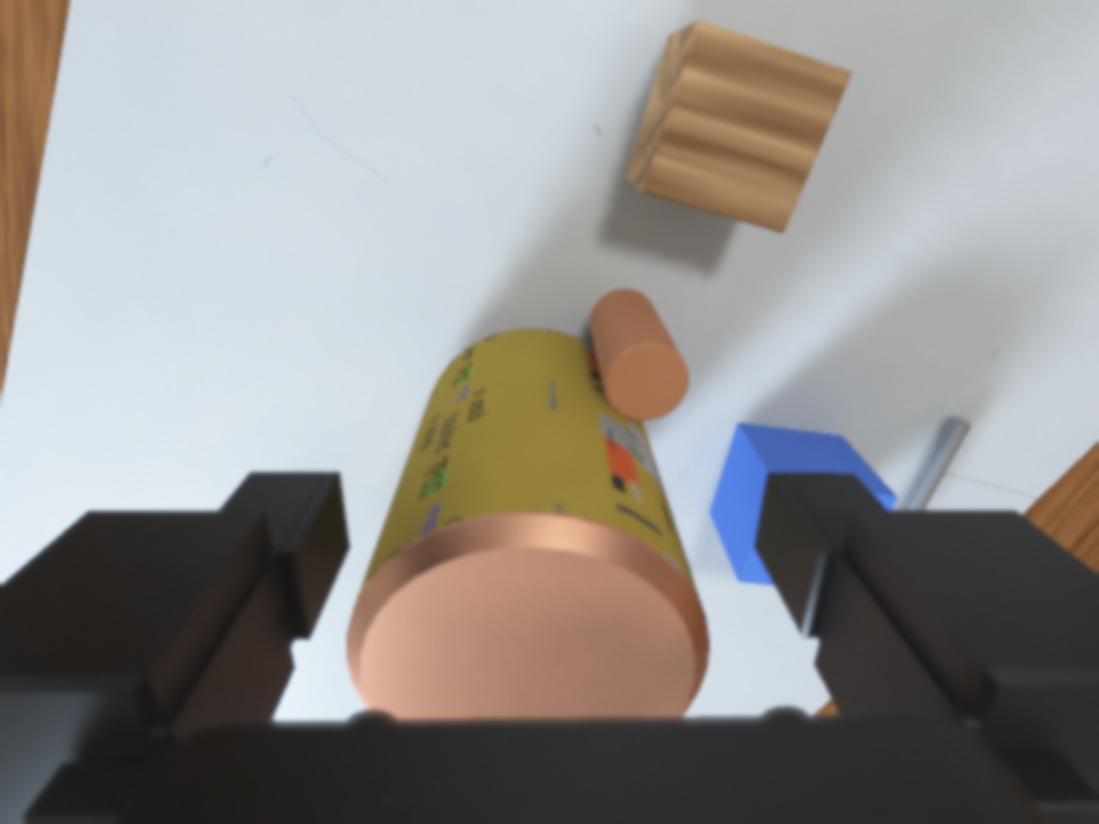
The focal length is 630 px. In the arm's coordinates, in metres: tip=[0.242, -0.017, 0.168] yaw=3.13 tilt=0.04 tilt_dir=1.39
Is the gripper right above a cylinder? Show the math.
Cylinder: pixel (636, 357)
Spot straight below the gripper: (546, 313)
Offset right in the picture ≈ 0.021 m
Offset up in the picture ≈ 0.005 m (measured parallel to the ground, though from here the point appears below the landing spot)
Picture right, in the arm's axes = (cos(yaw), sin(yaw)) = (cos(3.13), sin(3.13)) = (-1.000, 0.012)
Picture up, in the arm's axes = (-sin(yaw), cos(yaw)) = (-0.012, -1.000)
Move = offset right · picture right + offset up · picture up = 0.021 · (-1.000, 0.012) + 0.005 · (-0.012, -1.000) = (-0.021, -0.005) m
New position = tip + move = (0.242, -0.017) + (-0.021, -0.005) = (0.221, -0.022) m
Length of the move = √((-0.021)² + (-0.005)²) = 0.022 m
Lined up (within 0.02 m)? 0.022 ≥ 0.02, so no
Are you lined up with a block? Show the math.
Block: pixel (748, 477)
Spot straight below the gripper: (546, 313)
Offset right in the picture ≈ 0.067 m
Offset up in the picture ≈ -0.049 m
Picture right, in the arm's axes = (cos(yaw), sin(yaw)) = (cos(3.13), sin(3.13)) = (-1.000, 0.012)
Picture up, in the arm's axes = (-sin(yaw), cos(yaw)) = (-0.012, -1.000)
Move = offset right · picture right + offset up · picture up = 0.067 · (-1.000, 0.012) + (-0.049) · (-0.012, -1.000) = (-0.066, 0.050) m
New position = tip + move = (0.242, -0.017) + (-0.066, 0.050) = (0.176, 0.033) m
Length of the move = √((-0.066)² + 0.050²) = 0.083 m
Lined up (within 0.02 m)? 0.083 ≥ 0.02, so no
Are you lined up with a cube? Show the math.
Cube: pixel (735, 125)
Spot straight below the gripper: (546, 313)
Offset right in the picture ≈ 0.042 m
Offset up in the picture ≈ 0.057 m
Picture right, in the arm's axes = (cos(yaw), sin(yaw)) = (cos(3.13), sin(3.13)) = (-1.000, 0.012)
Picture up, in the arm's axes = (-sin(yaw), cos(yaw)) = (-0.012, -1.000)
Move = offset right · picture right + offset up · picture up = 0.042 · (-1.000, 0.012) + 0.057 · (-0.012, -1.000) = (-0.043, -0.056) m
New position = tip + move = (0.242, -0.017) + (-0.043, -0.056) = (0.199, -0.073) m
Length of the move = √((-0.043)² + (-0.056)²) = 0.071 m
Lined up (within 0.02 m)? 0.071 ≥ 0.02, so no
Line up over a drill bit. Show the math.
Drill bit: pixel (936, 464)
Spot straight below the gripper: (546, 313)
Offset right in the picture ≈ 0.141 m
Offset up in the picture ≈ -0.052 m
Picture right, in the arm's axes = (cos(yaw), sin(yaw)) = (cos(3.13), sin(3.13)) = (-1.000, 0.012)
Picture up, in the arm's axes = (-sin(yaw), cos(yaw)) = (-0.012, -1.000)
Move = offset right · picture right + offset up · picture up = 0.141 · (-1.000, 0.012) + (-0.052) · (-0.012, -1.000) = (-0.140, 0.054) m
New position = tip + move = (0.242, -0.017) + (-0.140, 0.054) = (0.102, 0.037) m
Length of the move = √((-0.140)² + 0.054²) = 0.150 m
Lined up already (within 0.02 m)? 0.150 ≥ 0.02, so no
